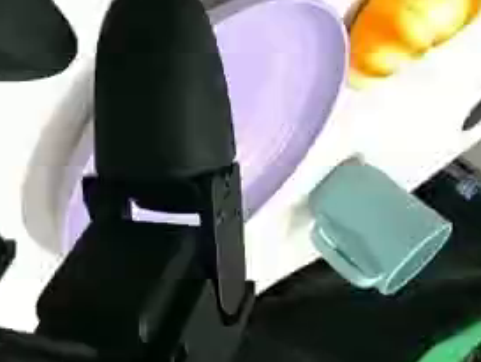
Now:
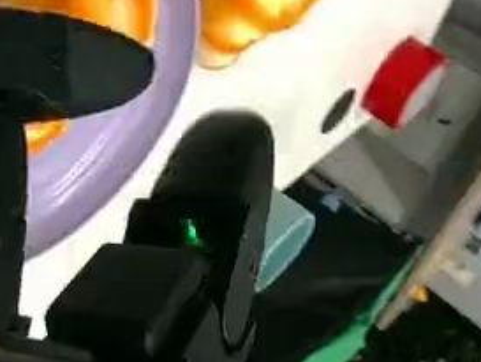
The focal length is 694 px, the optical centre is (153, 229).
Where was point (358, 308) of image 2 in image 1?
out of view
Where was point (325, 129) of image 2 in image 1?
[466, 127]
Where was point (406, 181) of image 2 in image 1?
out of view
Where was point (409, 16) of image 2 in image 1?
out of view
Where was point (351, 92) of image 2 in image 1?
out of view
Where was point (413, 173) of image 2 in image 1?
out of view
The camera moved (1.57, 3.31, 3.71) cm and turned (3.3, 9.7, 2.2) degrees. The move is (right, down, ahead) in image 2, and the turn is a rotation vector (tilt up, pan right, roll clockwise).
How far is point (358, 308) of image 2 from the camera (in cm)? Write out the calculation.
Same point in image 1: out of view, so can't triangulate
Depth by eye ≈ 114.5 cm
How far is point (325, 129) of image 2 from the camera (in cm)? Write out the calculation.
Same point in image 1: (466, 127)
Lens distortion: small
Without the rotation = (466, 127) rotated by (-3.3, -9.7, -2.2) degrees = (329, 163)
Disparity in y = 163 − 129 = 34 px
Pixels from centre = 163 − 229 = -66 px
Depth = (focal length × move down − pixels from centre × move ahead) ÷ disparity = (694 × 3.31 − (-66) × 3.71) ÷ 34 = (2297.14 − (-244.86)) ÷ 34 = 2542 ÷ 34 = 74.8 cm
